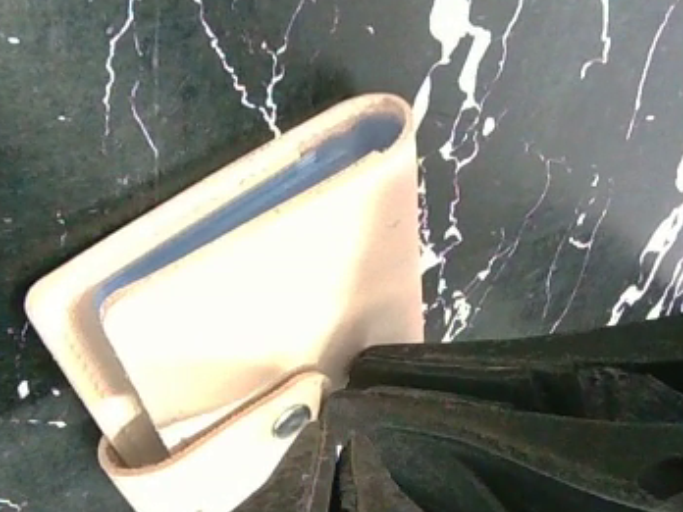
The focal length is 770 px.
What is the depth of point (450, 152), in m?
0.18
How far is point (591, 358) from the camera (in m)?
0.14
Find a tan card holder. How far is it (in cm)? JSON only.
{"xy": [205, 326], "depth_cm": 13.8}
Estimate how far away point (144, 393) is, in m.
0.14
